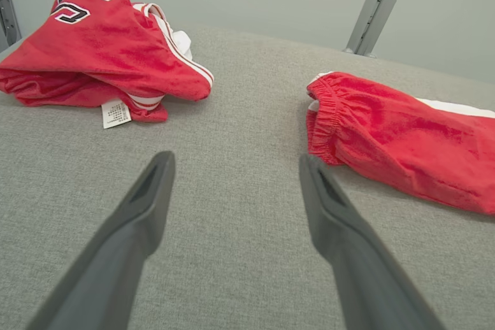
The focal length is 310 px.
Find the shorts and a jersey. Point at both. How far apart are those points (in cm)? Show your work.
Shorts: at (431, 144), depth: about 27.4 cm
Jersey: at (100, 51), depth: about 26.9 cm
Difference across the image: about 30.3 cm
Depth difference = 27.4 - 26.9 = 0.5 cm
Straight-line distance = sqrt(difference across the image^2 + depth difference^2) = sqrt(30.3^2 + 0.5^2) = 30.3 cm
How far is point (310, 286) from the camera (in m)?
0.218
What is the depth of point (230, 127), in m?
0.308
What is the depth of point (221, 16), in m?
0.859
